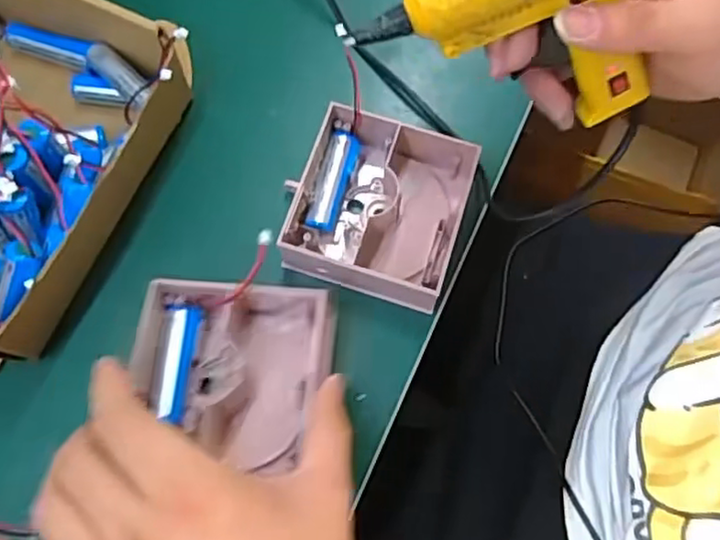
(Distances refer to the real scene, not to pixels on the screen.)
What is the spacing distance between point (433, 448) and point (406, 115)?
27.3 centimetres

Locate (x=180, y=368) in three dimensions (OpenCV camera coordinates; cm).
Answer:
(-10.3, 5.5, 39.6)

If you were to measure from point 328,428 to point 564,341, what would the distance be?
27.7 cm

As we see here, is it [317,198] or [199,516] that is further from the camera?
[317,198]

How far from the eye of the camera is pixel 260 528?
29.6cm

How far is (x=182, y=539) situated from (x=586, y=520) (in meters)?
0.267

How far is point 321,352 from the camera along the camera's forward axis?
421mm

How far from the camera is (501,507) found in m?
0.524

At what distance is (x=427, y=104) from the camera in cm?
46.4

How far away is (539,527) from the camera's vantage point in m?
0.504

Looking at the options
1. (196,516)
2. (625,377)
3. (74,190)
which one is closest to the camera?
(196,516)

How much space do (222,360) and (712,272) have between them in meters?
0.341

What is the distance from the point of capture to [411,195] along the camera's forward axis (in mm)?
443

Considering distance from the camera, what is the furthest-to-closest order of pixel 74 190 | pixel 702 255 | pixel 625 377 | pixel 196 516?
pixel 702 255 → pixel 625 377 → pixel 74 190 → pixel 196 516

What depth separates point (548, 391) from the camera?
0.547 metres

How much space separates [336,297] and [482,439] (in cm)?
20.5

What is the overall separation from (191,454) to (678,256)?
39.5 cm

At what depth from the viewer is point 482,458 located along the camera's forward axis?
546 millimetres

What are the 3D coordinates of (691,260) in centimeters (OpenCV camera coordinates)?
(24.9, -0.8, 49.5)

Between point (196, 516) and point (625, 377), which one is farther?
point (625, 377)

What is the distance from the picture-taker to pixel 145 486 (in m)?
0.296

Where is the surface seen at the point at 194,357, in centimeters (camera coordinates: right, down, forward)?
(-9.6, 4.9, 40.2)

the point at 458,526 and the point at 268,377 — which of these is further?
the point at 458,526
